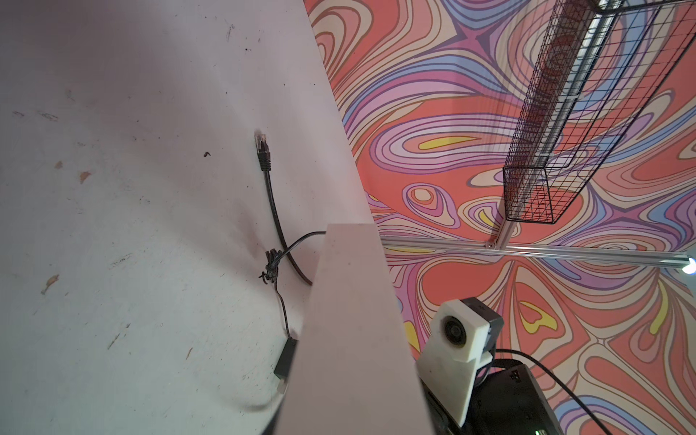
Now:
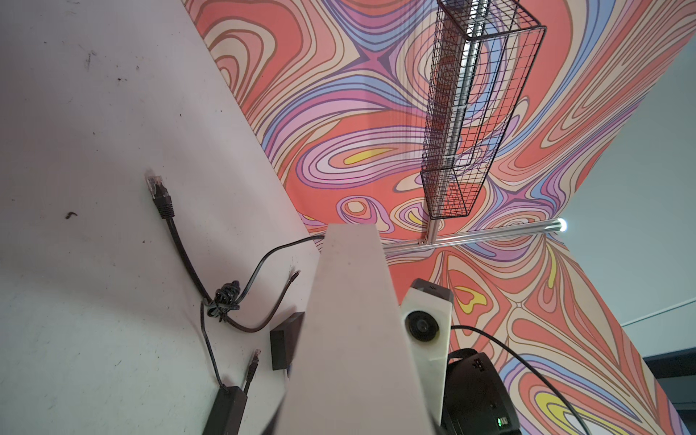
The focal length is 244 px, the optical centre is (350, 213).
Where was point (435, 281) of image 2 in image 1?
[497, 289]
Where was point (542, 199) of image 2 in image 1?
[664, 224]
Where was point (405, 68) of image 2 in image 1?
[507, 48]
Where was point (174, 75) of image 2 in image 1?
[283, 48]
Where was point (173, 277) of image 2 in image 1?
[263, 221]
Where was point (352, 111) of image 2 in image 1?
[437, 93]
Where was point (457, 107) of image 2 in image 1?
[565, 96]
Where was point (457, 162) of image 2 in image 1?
[551, 162]
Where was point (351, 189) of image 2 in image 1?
[421, 175]
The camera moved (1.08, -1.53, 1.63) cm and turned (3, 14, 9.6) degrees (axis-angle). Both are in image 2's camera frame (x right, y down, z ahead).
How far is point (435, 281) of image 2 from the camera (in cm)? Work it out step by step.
In image 1: (497, 289)
Lens distortion: small
Corrected for the turn = (497, 289) rotated by (-3, -14, -9.6) degrees = (437, 275)
Parallax in y = 275 - 281 = -6 px, too small to triangulate
Depth ≈ 92.0 cm
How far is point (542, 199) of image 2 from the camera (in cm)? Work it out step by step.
In image 1: (664, 224)
Lens distortion: small
Corrected for the turn = (664, 224) rotated by (-3, -14, -9.6) degrees = (541, 196)
Parallax in y = 196 - 199 = -3 px, too small to triangulate
Depth ≈ 86.7 cm
